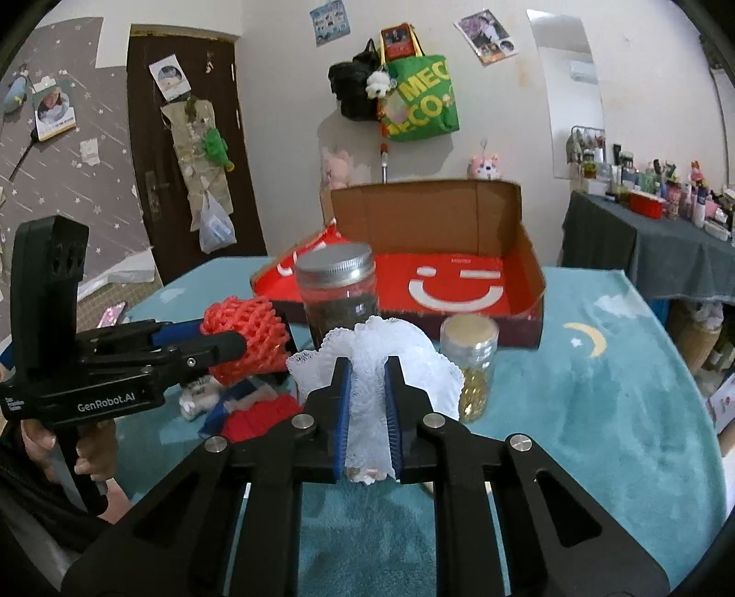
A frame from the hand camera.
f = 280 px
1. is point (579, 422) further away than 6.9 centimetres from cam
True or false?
true
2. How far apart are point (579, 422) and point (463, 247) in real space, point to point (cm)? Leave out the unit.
37
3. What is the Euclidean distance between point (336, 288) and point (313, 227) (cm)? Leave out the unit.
156
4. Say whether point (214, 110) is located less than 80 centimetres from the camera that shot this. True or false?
false
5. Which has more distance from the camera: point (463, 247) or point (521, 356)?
point (463, 247)
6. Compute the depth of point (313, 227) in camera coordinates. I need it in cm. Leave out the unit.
166
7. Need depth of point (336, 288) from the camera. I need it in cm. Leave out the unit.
18
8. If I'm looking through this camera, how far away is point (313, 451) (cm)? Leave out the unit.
7
